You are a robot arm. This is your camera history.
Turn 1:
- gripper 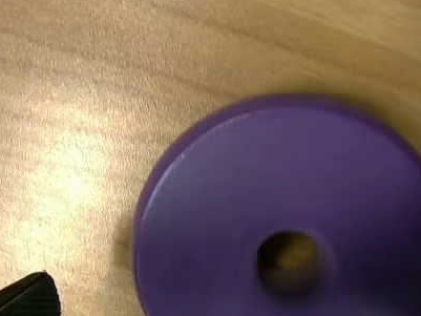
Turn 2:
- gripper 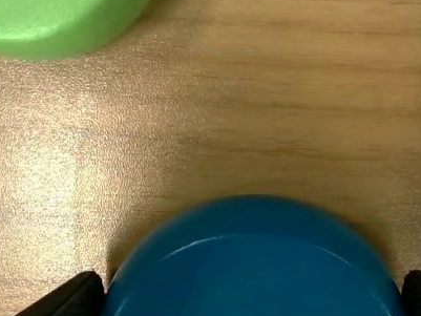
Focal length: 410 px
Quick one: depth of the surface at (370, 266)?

About 0.08 m

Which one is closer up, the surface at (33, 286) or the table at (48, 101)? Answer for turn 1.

The surface at (33, 286)

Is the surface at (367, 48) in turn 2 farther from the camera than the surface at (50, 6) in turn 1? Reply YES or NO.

NO

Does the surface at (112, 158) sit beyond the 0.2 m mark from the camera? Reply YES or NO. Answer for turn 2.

NO

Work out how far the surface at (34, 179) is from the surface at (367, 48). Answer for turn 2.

About 0.08 m

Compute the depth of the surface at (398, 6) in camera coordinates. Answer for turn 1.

About 0.10 m

